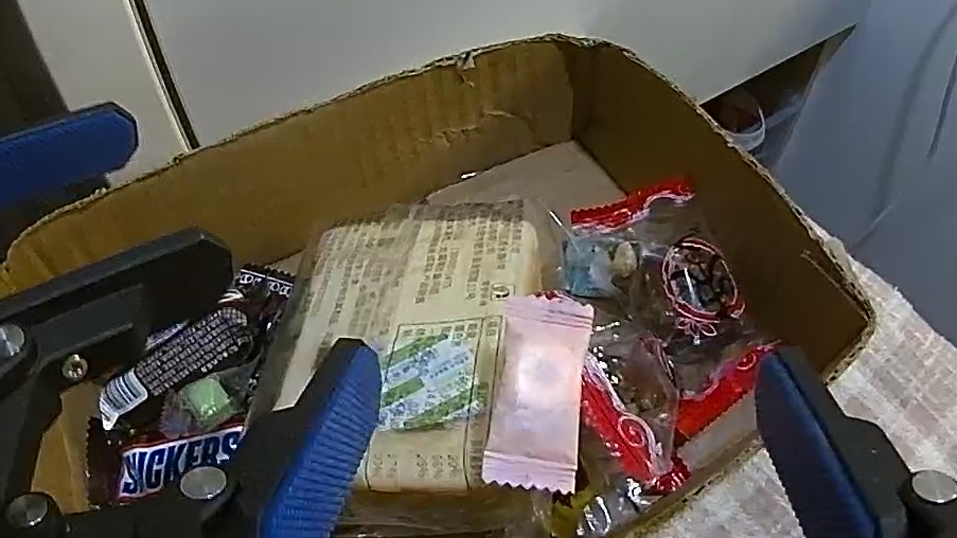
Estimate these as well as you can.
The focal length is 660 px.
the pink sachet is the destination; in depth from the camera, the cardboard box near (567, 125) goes closer
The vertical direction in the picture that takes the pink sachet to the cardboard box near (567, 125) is up.
